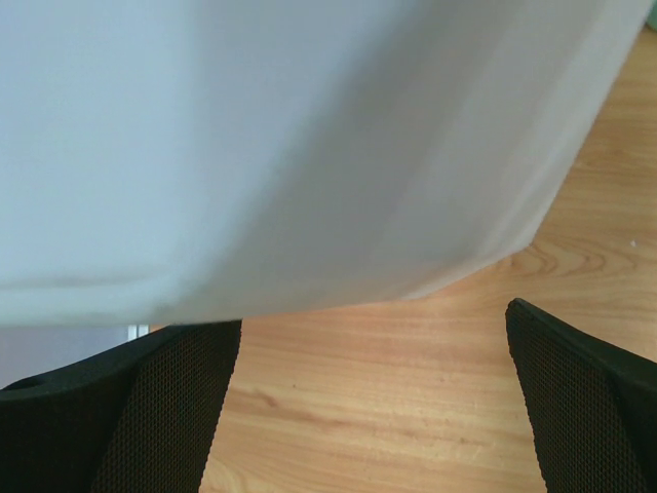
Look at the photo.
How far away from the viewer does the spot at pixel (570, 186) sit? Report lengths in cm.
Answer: 27.3 cm
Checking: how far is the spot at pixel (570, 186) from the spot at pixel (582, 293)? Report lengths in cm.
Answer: 7.0 cm
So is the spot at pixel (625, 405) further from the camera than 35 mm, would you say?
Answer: yes
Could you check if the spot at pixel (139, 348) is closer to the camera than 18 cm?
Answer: yes
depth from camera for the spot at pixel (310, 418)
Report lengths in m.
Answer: 0.339 m
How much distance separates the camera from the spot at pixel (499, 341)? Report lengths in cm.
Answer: 29.0 cm
